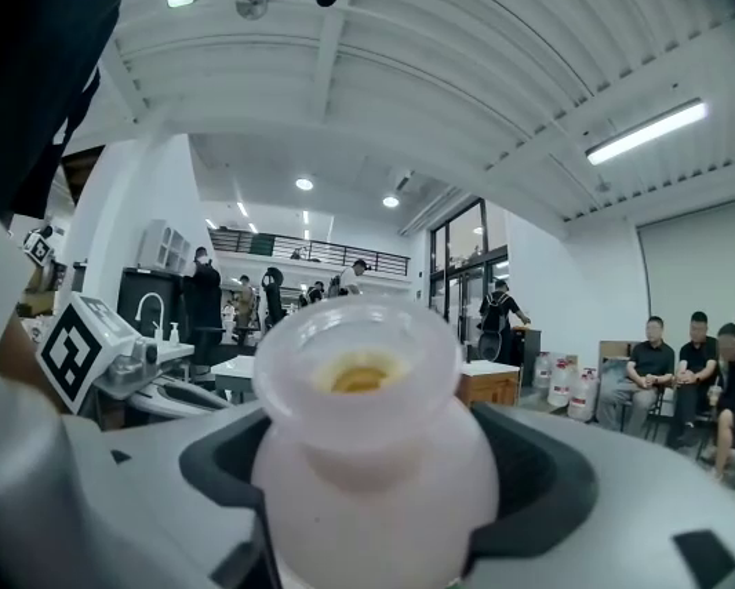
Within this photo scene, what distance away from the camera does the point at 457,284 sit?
576.7 centimetres

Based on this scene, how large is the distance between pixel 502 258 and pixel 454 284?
1.84 m

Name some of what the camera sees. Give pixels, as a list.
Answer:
- container (374, 458)

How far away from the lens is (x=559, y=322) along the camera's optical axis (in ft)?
8.28

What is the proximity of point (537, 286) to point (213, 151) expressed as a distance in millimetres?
9027

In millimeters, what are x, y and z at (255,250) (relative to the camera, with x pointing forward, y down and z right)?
(6817, -1560, -3940)

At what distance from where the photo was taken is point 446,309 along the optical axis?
609.8 centimetres

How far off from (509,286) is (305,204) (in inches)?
288.52

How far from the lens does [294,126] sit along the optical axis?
4.724ft

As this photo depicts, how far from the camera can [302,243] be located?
24.084 feet

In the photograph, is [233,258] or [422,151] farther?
[233,258]

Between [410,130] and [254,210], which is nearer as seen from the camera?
[410,130]

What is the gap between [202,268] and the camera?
60.93 inches

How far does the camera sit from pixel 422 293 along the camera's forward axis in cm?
708.6

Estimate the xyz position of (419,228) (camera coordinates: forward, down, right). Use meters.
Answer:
(7.575, -2.554, 1.984)

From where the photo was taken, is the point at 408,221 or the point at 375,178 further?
the point at 408,221

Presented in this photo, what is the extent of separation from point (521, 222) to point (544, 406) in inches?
131.23

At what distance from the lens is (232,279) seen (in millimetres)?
6336
